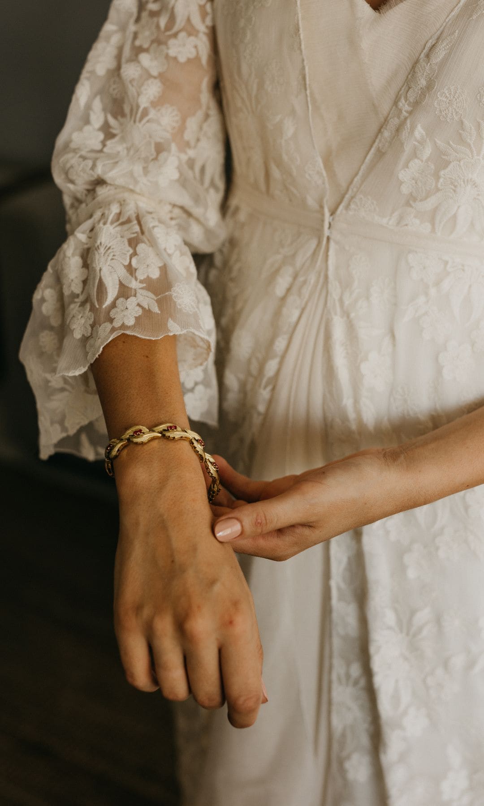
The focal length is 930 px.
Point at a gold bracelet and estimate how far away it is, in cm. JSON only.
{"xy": [168, 435], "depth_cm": 56.0}
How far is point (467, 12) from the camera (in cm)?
58.1
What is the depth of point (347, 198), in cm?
65.5
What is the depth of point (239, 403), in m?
0.76
